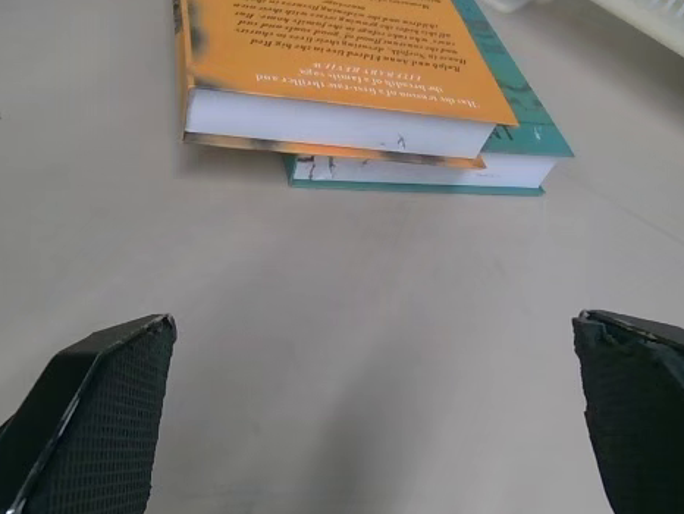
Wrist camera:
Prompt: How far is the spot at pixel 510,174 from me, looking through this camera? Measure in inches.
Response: about 12.3in

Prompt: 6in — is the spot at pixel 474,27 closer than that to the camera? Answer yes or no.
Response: no

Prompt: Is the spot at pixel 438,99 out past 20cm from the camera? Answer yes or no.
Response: yes

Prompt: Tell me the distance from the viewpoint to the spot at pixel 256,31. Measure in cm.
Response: about 25.2cm

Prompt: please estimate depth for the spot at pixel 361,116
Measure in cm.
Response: about 24.8cm

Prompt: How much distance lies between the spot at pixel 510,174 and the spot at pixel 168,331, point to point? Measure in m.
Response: about 0.252m

